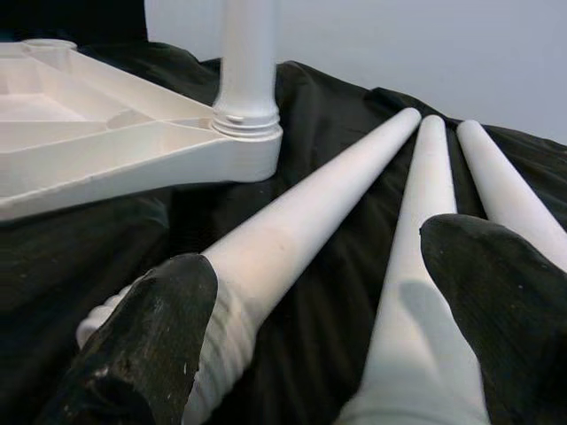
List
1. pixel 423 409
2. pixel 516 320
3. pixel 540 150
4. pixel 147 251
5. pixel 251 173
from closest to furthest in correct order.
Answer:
pixel 516 320 < pixel 423 409 < pixel 147 251 < pixel 251 173 < pixel 540 150

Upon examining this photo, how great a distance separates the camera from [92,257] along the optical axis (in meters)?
0.14

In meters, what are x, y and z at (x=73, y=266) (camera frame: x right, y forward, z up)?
(-0.076, 0.129, -0.023)

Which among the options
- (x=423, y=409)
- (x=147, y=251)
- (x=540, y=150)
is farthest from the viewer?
(x=540, y=150)

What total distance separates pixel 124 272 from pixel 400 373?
10.3 centimetres

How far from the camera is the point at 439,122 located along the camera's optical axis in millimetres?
330

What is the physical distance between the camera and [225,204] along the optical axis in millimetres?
213

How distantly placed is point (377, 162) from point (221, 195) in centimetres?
10.6

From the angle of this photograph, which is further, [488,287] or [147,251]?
[147,251]

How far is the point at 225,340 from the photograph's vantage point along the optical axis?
0.10 meters

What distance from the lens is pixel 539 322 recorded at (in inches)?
2.34

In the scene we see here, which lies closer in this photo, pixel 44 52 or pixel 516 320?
pixel 516 320

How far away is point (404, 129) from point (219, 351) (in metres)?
0.25

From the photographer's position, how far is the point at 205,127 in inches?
10.02

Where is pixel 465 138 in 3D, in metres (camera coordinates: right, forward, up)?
(0.163, 0.322, 0.059)

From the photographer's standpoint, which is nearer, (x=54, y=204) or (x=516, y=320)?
(x=516, y=320)

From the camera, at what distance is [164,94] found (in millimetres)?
292

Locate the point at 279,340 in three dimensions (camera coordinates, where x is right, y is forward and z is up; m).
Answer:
(-0.002, 0.139, -0.053)

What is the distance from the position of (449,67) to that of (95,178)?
1.572 ft

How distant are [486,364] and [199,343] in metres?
0.06

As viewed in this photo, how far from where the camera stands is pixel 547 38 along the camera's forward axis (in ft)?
1.42

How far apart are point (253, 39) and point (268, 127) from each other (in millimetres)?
52

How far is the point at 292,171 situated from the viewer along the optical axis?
0.833 ft
